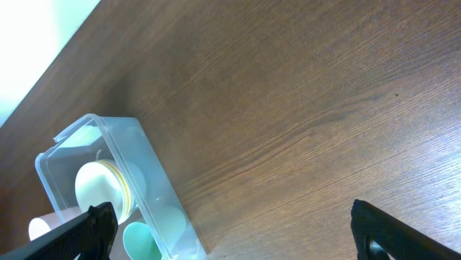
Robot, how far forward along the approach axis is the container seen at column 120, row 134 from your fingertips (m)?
0.270 meters.
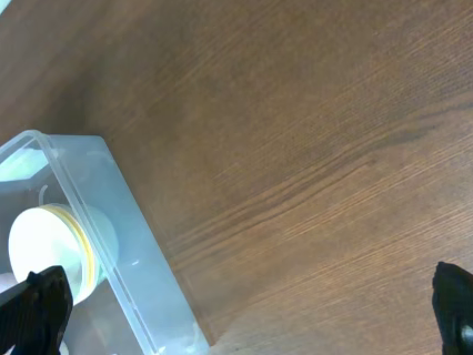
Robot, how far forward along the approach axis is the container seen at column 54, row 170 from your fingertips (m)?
0.240 meters.
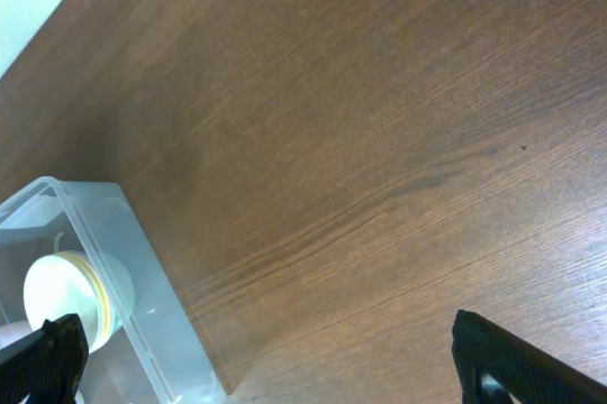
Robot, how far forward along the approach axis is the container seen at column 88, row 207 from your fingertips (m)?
0.266 meters.
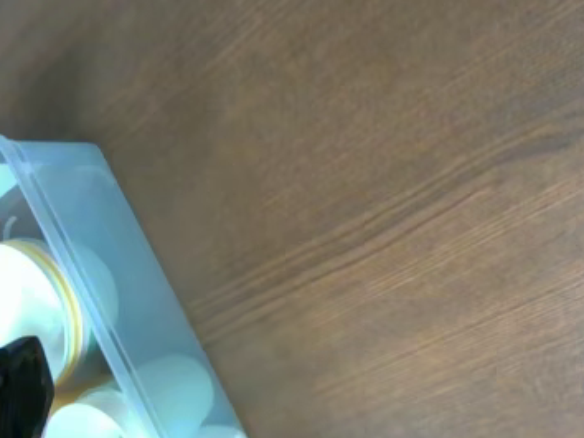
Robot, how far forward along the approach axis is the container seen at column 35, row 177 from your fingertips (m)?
0.252 meters.
